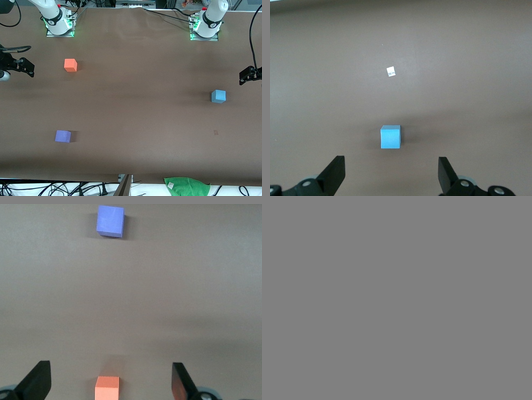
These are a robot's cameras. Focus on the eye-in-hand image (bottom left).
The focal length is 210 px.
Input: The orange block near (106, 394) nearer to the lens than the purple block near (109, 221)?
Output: no
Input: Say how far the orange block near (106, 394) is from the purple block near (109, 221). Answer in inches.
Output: approximately 17.1 in
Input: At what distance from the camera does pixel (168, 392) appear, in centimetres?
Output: approximately 60.4 cm
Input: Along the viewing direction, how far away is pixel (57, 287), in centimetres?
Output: approximately 55.0 cm
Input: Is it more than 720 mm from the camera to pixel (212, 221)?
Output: no
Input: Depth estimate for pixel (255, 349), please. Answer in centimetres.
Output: approximately 58.8 cm
